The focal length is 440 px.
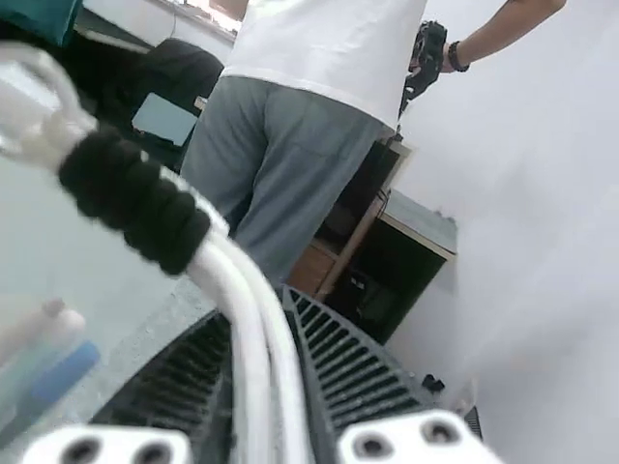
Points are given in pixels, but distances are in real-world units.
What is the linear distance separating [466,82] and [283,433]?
1789 millimetres

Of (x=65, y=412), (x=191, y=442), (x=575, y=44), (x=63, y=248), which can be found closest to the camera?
(x=191, y=442)

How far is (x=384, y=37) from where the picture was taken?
0.69 m

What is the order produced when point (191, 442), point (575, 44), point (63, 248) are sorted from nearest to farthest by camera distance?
point (191, 442) → point (63, 248) → point (575, 44)

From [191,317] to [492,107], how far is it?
5.060 feet

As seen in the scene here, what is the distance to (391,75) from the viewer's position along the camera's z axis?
72.8 centimetres

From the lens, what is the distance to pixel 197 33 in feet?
6.29

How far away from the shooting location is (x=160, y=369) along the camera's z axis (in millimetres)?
93

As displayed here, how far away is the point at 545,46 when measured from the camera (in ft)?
5.12

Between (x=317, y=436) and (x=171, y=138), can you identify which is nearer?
(x=317, y=436)

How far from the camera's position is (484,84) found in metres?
1.64

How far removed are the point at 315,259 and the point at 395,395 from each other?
112.8 cm

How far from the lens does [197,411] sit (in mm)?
84

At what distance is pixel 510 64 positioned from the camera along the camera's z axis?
1605 mm

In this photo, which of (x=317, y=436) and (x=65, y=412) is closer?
(x=317, y=436)

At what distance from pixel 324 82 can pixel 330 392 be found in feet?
2.20

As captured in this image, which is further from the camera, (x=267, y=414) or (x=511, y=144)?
(x=511, y=144)

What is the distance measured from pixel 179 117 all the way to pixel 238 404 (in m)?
1.63

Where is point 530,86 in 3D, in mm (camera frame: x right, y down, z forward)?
(819, -511, 1591)

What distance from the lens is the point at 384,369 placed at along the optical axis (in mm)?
92

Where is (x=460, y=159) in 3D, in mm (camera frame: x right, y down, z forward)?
(609, -267, 1703)

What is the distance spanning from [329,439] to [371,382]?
15 mm

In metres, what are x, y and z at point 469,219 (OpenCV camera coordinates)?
(0.654, -0.032, 1.733)
